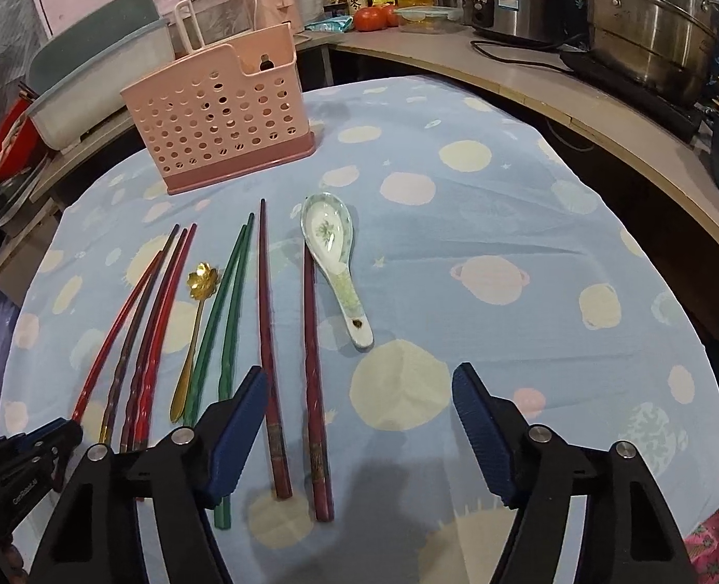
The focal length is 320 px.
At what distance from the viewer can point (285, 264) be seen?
23.0cm

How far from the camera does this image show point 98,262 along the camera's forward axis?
27.5cm

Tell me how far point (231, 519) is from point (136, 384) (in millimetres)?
117

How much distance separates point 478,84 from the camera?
37.8 cm

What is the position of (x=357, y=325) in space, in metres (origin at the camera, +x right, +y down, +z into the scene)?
(-0.001, 0.020, 0.189)

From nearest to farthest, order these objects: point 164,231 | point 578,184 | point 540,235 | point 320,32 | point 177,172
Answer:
1. point 540,235
2. point 578,184
3. point 164,231
4. point 177,172
5. point 320,32

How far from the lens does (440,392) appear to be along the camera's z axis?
6.32 inches

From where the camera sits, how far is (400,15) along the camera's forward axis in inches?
23.22

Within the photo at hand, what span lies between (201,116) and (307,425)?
0.30 meters

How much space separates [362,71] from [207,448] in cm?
86.0

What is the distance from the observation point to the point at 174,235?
0.899 ft

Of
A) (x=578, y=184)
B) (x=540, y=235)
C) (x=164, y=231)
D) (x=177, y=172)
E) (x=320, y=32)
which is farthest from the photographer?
(x=320, y=32)

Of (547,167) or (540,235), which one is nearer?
(540,235)

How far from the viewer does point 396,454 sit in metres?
0.14

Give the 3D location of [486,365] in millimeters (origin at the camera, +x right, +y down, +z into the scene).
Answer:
(70, 41, 165)

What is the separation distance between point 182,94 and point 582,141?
46.9cm

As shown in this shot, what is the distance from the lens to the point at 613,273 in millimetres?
188

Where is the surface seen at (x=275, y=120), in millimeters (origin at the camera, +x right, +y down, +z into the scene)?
(-86, -175, 288)

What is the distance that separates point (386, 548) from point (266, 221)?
0.25 meters

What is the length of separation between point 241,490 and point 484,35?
93.7 cm

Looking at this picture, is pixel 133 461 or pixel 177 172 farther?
pixel 177 172

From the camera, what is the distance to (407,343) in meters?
0.18

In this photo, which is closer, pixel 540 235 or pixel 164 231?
pixel 540 235
